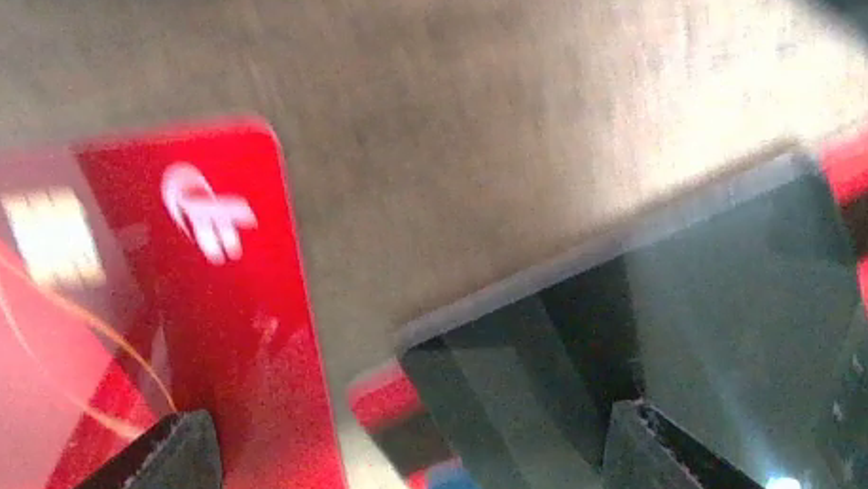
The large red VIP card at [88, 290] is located 0.045 m from the end effector's fingertips.
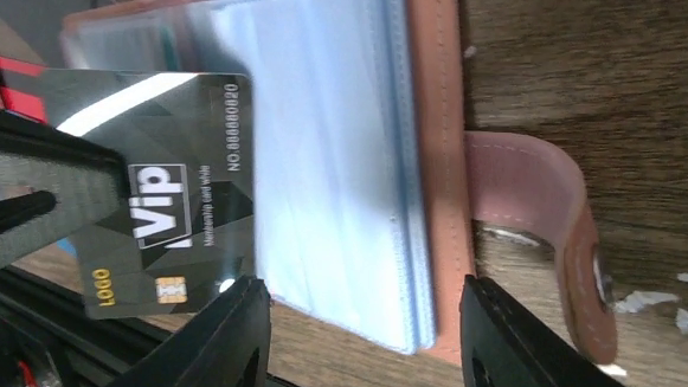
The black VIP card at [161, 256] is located 0.077 m from the end effector's fingertips.
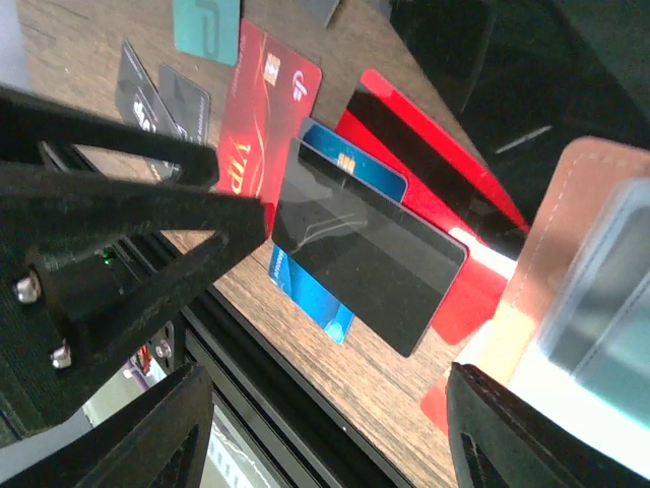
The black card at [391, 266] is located 0.063 m from the end effector's fingertips.
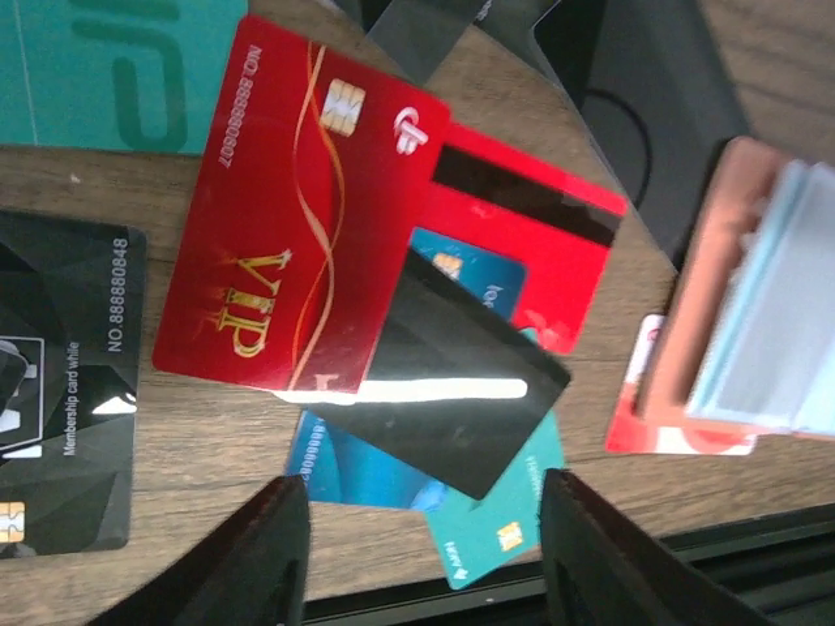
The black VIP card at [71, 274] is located 0.093 m from the end effector's fingertips.
